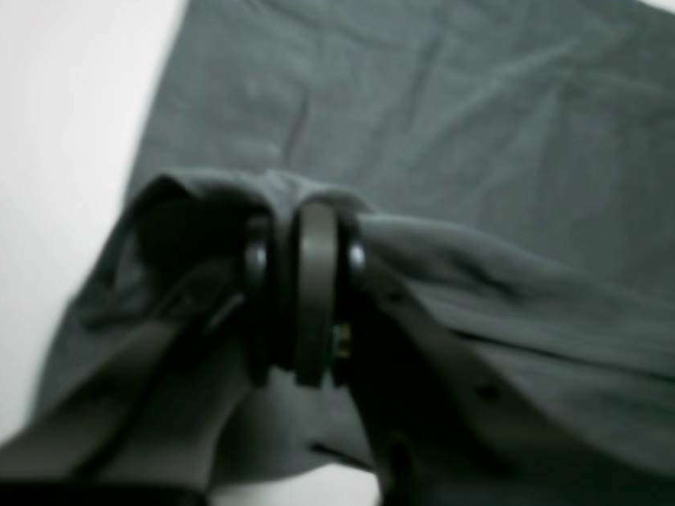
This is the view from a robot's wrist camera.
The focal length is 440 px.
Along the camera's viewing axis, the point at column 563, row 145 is 23 cm out.
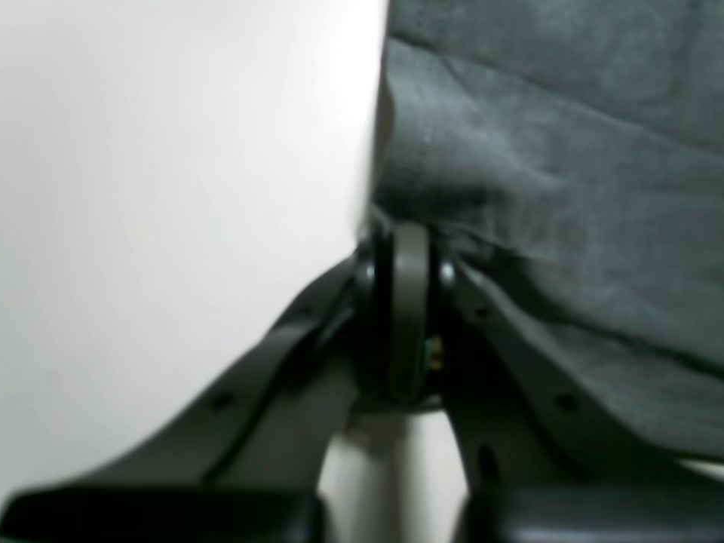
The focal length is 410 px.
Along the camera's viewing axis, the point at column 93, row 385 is 11 cm out.
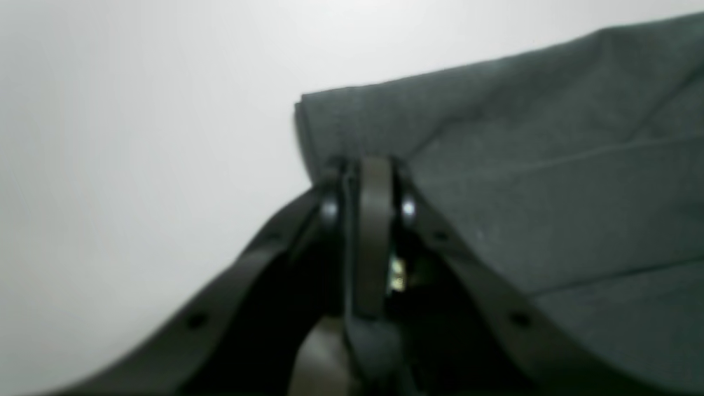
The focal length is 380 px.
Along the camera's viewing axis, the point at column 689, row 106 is 14 cm out.
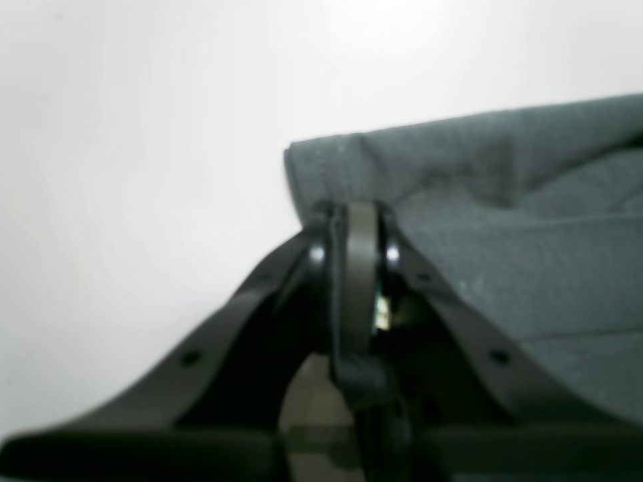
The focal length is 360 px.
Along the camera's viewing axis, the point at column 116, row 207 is 13 cm out.
